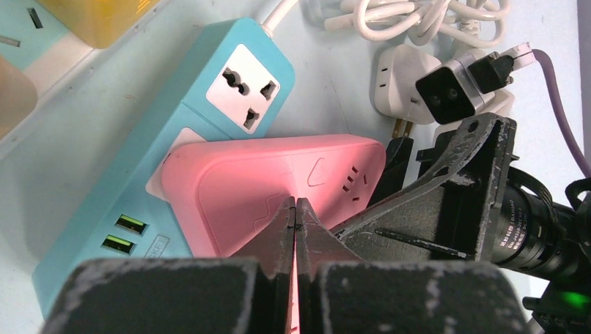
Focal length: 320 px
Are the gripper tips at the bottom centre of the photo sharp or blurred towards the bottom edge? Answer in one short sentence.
They get blurred towards the bottom edge.
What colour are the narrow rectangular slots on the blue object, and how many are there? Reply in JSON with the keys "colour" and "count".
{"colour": "green", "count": 2}
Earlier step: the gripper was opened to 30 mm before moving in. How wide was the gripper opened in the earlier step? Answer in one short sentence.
The gripper was opened to 30 mm.
Estimate how far from the lens the pink triangular power strip located at column 279, row 174 is. Tell me briefly.
Its depth is about 14.5 cm.
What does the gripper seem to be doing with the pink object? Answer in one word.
Grasping
